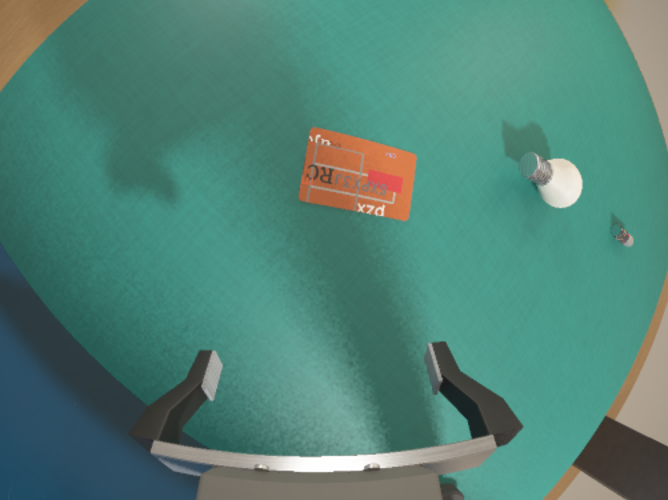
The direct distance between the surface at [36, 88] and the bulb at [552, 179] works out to 45 cm.
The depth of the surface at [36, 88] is 14 cm.
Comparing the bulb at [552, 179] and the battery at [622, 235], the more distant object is the battery.
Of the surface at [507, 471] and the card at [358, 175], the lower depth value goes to the card at [358, 175].
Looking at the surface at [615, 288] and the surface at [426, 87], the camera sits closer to the surface at [426, 87].
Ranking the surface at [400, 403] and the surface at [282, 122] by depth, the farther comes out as the surface at [400, 403].
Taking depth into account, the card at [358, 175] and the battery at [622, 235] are 43 cm apart.
